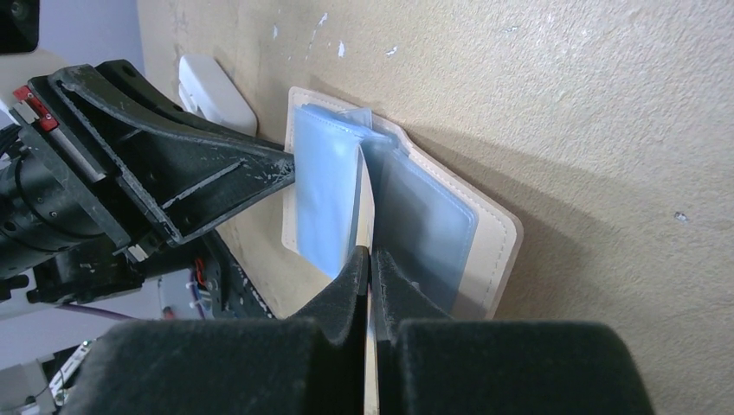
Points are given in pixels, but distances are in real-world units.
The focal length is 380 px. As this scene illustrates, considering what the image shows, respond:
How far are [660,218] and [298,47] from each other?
0.625ft

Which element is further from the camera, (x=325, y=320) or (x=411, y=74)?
(x=411, y=74)

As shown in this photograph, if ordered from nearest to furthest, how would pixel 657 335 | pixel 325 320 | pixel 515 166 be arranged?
pixel 325 320, pixel 657 335, pixel 515 166

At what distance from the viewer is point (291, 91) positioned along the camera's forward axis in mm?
225

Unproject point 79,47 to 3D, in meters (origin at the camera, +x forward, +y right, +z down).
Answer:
(0.520, -0.413, -0.234)

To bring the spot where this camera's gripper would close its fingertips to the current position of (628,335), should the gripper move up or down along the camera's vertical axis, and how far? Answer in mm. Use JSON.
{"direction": "down", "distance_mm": 20}

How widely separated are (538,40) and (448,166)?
5.2cm

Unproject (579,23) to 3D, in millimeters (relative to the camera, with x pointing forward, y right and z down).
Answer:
(101, 56, -52)

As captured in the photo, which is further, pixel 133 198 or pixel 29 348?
pixel 29 348

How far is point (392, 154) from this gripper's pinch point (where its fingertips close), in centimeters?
4.5

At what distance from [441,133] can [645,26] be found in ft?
0.23

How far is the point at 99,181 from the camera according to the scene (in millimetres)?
186

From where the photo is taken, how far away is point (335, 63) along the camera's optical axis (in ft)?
0.62

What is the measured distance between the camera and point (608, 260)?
10.8 centimetres

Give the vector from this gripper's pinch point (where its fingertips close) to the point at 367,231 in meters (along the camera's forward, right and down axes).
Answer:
(0.025, -0.001, -0.007)

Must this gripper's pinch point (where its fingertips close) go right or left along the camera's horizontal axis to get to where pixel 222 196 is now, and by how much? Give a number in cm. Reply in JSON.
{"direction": "left", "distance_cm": 8.4}

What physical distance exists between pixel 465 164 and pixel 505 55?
0.128 ft

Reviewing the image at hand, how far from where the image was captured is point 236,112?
0.872 feet

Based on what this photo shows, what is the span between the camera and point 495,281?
0.418 feet

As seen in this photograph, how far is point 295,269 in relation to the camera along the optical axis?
0.911 feet

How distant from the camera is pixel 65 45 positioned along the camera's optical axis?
0.51 m

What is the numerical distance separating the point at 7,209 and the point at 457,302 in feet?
0.78

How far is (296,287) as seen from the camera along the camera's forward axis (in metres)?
0.28

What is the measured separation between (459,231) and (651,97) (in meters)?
0.07

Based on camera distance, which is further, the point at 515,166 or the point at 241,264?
the point at 241,264

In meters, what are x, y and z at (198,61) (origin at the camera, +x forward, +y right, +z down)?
(0.298, -0.140, -0.121)

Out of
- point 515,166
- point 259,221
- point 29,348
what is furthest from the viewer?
point 29,348
